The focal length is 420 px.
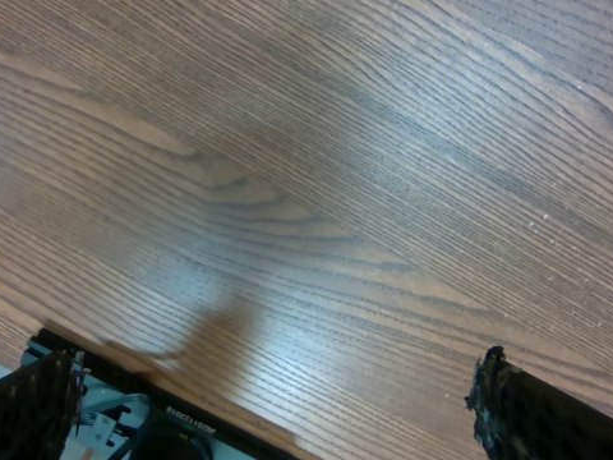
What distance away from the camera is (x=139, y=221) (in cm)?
31.9

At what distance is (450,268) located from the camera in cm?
32.0

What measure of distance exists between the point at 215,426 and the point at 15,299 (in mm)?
204

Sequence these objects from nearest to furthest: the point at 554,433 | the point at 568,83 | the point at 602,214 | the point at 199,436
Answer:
1. the point at 554,433
2. the point at 568,83
3. the point at 602,214
4. the point at 199,436

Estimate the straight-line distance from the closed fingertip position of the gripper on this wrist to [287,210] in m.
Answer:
0.223

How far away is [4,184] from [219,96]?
0.190 meters

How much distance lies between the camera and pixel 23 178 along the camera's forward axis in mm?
313

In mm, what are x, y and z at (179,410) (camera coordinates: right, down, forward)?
(-106, 151, 339)

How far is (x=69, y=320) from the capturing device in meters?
0.346

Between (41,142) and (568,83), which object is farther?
(41,142)

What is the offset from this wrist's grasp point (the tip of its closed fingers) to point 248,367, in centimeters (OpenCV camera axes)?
(-4.3, 8.4, 25.7)

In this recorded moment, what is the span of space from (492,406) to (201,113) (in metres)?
0.264

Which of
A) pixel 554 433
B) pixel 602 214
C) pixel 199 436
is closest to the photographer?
pixel 554 433

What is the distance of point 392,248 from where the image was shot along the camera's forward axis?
0.317 m

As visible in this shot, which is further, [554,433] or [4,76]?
[4,76]

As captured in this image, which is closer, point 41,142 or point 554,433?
point 554,433

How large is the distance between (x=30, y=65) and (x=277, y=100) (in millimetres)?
185

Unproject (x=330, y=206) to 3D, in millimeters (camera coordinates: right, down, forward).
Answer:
(17, -17, 310)

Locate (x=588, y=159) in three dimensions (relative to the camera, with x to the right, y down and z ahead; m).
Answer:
(0.193, -0.049, 0.294)

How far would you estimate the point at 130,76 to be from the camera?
0.290m

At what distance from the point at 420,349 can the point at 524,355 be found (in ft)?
0.264

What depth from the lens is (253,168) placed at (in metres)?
0.304

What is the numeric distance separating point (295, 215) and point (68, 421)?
0.234 metres

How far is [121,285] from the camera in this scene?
1.099 feet

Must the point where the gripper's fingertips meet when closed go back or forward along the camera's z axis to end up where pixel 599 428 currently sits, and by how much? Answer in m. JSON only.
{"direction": "back", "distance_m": 0.029}

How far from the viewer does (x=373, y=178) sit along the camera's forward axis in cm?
30.3

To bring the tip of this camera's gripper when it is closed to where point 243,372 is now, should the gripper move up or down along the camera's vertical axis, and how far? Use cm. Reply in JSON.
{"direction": "down", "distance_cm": 8.9}
